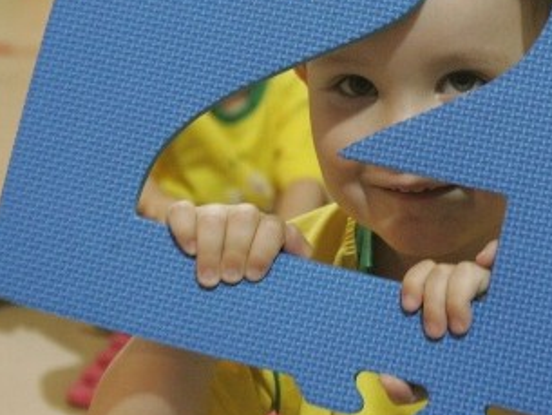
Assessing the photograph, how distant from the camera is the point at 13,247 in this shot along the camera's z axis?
2.64 feet

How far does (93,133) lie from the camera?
79cm

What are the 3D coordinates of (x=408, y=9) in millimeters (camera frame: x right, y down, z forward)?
(69, -104, 771)

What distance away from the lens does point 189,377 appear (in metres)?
0.87

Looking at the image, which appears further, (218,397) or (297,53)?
(218,397)

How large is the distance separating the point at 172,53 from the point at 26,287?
15 cm

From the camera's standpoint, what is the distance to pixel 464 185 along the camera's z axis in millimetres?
750

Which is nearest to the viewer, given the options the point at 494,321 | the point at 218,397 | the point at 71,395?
the point at 494,321

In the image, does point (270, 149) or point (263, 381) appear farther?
point (270, 149)

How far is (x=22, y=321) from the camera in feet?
6.45

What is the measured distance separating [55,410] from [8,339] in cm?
24

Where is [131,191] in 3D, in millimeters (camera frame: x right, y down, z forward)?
(-75, -9, 782)

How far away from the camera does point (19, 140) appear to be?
0.80 metres

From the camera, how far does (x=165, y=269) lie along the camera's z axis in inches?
30.8

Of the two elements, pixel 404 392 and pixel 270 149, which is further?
pixel 270 149

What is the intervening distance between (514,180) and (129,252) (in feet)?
0.68

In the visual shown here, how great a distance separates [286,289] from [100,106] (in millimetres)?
139

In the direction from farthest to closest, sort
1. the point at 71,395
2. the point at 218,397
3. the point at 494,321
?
the point at 71,395, the point at 218,397, the point at 494,321

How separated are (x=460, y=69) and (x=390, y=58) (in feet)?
0.13

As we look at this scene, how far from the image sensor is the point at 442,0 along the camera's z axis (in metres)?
0.79

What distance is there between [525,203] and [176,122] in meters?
0.19

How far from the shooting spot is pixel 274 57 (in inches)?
30.4

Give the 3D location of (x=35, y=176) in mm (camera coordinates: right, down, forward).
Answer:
(-128, -17, 800)
